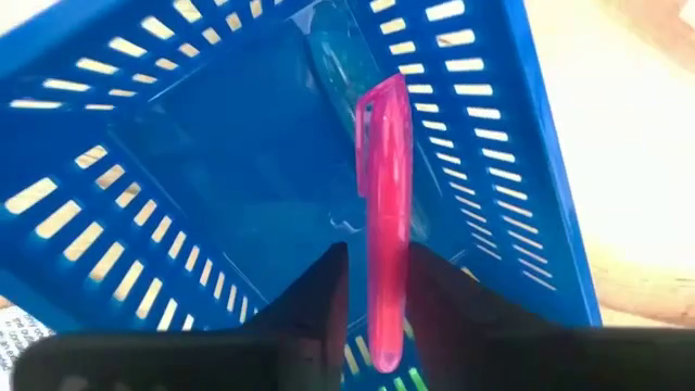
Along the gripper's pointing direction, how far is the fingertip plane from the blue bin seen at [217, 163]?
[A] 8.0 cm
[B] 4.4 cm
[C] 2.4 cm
[C]
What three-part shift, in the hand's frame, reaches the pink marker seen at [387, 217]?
right by 0.1 cm, then up by 1.7 cm, then back by 0.8 cm
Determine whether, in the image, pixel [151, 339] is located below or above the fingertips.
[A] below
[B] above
[A]
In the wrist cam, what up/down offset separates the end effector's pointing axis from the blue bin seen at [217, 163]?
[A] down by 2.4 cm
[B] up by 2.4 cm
[B]
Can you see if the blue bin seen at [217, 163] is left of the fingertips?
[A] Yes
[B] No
[A]
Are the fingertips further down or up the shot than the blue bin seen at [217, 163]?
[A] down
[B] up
[A]
